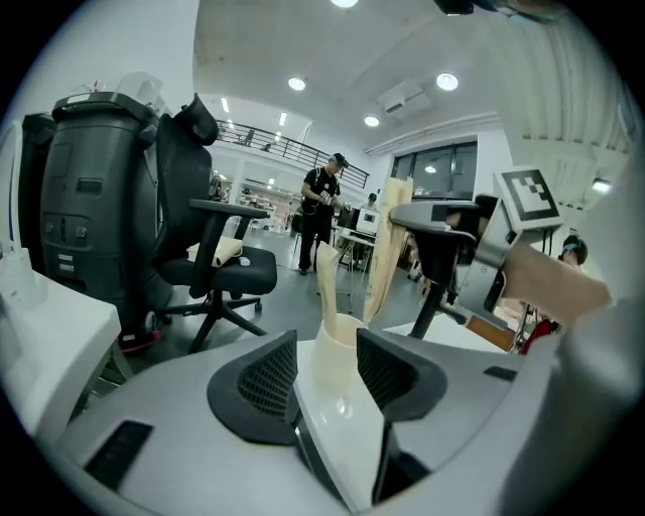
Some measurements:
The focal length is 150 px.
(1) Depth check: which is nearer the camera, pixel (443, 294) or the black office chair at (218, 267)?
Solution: pixel (443, 294)
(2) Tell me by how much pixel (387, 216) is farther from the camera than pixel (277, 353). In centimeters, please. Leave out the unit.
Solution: 12
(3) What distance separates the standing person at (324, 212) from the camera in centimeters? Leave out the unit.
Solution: 194
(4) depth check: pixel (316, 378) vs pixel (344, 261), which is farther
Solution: pixel (344, 261)
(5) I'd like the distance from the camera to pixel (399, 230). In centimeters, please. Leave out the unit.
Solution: 19
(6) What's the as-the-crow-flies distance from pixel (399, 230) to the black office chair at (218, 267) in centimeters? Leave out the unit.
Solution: 63
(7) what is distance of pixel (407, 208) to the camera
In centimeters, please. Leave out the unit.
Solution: 16
